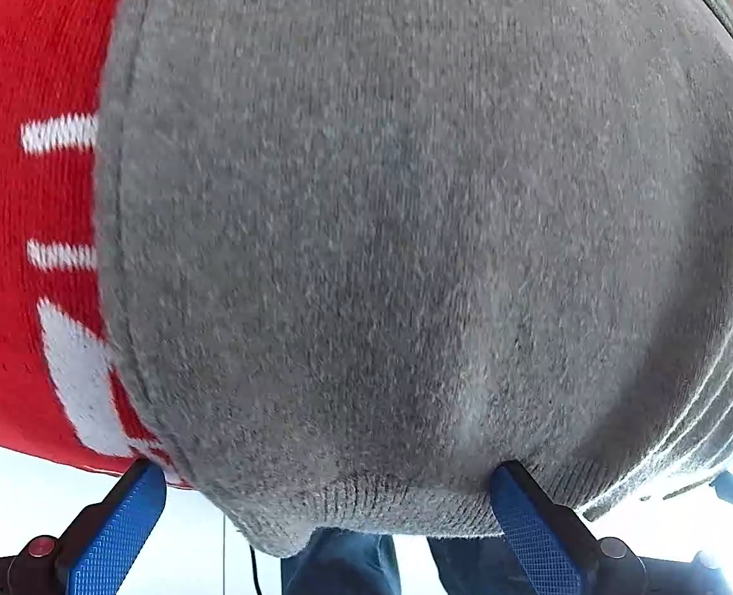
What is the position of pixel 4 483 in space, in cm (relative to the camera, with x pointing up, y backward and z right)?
(-33.0, -44.2, -68.1)

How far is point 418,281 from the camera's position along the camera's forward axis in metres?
0.077

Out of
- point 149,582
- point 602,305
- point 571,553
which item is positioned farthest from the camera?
point 149,582

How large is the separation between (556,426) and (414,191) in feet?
0.249

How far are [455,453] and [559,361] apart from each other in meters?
0.036

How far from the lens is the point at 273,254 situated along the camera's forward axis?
7.3 cm

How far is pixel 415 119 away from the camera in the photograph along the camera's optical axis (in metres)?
0.066

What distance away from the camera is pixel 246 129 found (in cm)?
6.4

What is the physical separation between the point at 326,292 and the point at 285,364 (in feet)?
0.061

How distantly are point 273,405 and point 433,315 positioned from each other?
0.135 feet

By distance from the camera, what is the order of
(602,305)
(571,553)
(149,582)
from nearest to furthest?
(571,553) < (602,305) < (149,582)

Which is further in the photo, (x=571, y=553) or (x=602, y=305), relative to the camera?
(x=602, y=305)

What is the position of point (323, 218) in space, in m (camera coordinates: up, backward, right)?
(0.015, -0.071, -0.008)

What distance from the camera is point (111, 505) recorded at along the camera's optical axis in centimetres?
7.0

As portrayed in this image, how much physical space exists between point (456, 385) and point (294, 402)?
37 mm

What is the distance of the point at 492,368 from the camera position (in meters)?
0.087

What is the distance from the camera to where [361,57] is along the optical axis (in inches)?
2.42

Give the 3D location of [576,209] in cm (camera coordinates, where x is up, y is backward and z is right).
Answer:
(2.0, -7.6, 4.6)

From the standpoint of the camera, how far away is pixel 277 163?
66 mm

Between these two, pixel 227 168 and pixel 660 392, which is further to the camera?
pixel 660 392

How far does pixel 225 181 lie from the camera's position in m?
0.066

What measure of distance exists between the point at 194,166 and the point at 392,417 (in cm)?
6.9

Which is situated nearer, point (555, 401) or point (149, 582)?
point (555, 401)
